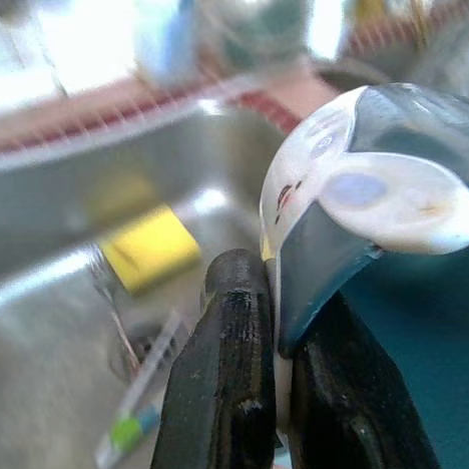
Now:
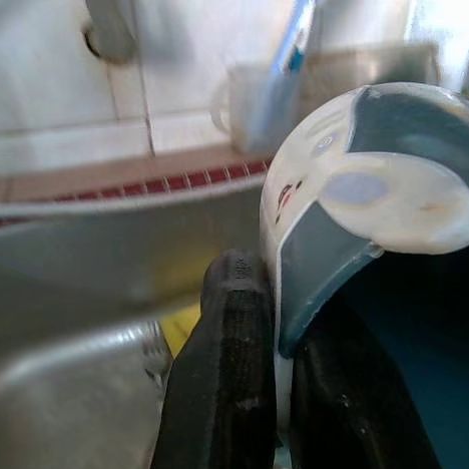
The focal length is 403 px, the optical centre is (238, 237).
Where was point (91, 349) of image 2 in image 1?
[44, 278]
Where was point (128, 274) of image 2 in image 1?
[64, 212]
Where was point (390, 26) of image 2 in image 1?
out of view
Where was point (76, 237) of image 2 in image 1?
[9, 188]
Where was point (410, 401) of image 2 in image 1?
on the gripper
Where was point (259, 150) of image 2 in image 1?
[164, 83]
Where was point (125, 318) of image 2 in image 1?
[68, 248]
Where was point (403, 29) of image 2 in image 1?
out of view
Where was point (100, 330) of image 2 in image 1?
[48, 261]
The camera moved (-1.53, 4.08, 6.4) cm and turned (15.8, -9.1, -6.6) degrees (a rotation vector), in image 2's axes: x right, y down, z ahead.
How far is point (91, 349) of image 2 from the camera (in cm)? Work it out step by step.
Same point in image 1: (44, 278)
Lens distortion: small
Corrected for the turn = (44, 278) rotated by (-15.8, 9.1, 6.6) degrees = (99, 370)
Shift in y = 370 - 349 = 21 px
Pixels from centre = 370 - 237 = 133 px
Depth = (focal length * move down - pixels from centre * move ahead) / shift = (403 * 4.08 - 133 * 6.4) / 21 = (1644.24 - 851.2) / 21 = 793.04 / 21 = 37.8 cm
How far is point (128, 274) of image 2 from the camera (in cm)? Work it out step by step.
Same point in image 1: (64, 212)
Lens distortion: small
Corrected for the turn = (64, 212) rotated by (-15.8, 9.1, 6.6) degrees = (131, 307)
Shift in y = 307 - 274 = 33 px
Pixels from centre = 307 - 237 = 70 px
Depth = (focal length * move down - pixels from centre * move ahead) / shift = (403 * 4.08 - 70 * 6.4) / 33 = (1644.24 - 448) / 33 = 1196.24 / 33 = 36.2 cm
